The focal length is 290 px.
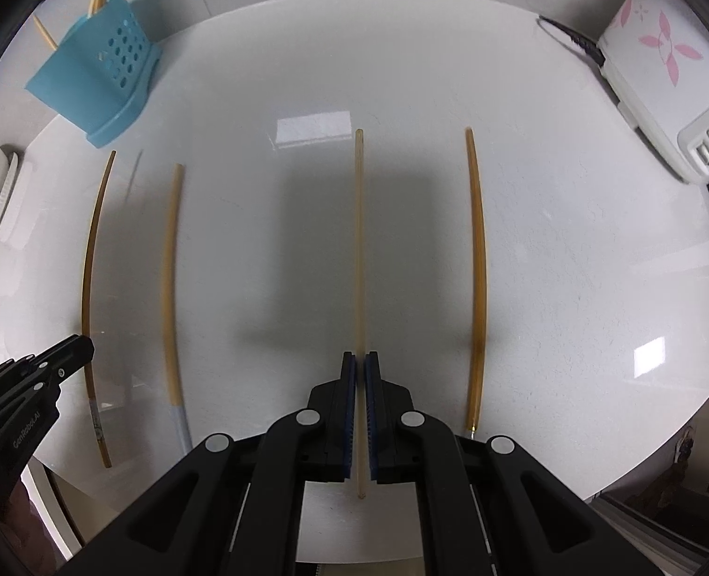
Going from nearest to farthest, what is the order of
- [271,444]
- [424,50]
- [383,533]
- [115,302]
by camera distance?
[271,444] → [383,533] → [115,302] → [424,50]

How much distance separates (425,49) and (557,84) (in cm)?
13.2

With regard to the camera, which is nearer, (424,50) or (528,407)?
(528,407)

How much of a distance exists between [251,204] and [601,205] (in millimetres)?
242

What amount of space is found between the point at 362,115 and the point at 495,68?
0.137 metres

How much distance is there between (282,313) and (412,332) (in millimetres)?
66

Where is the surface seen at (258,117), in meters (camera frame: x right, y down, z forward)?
(-0.066, -0.117, 0.166)

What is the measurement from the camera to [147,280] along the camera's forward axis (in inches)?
5.93

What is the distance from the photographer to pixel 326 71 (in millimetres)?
171

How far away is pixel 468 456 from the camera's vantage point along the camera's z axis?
0.222ft

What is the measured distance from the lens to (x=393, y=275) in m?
0.146

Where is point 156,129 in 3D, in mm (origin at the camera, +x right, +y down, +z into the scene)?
(-166, -133, 172)

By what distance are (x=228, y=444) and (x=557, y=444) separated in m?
0.180

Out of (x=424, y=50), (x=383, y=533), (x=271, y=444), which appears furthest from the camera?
(x=424, y=50)

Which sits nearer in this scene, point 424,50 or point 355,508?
point 355,508

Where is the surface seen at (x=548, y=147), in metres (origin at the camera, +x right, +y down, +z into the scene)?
(0.140, -0.103, 0.156)

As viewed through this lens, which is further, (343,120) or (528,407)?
(343,120)

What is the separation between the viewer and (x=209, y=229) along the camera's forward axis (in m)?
0.154

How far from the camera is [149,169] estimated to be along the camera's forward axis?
16.5 cm

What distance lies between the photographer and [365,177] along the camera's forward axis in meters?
0.155

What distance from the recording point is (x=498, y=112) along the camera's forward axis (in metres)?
0.161

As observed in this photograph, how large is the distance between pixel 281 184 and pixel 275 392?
0.377 feet

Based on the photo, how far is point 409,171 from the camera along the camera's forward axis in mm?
155
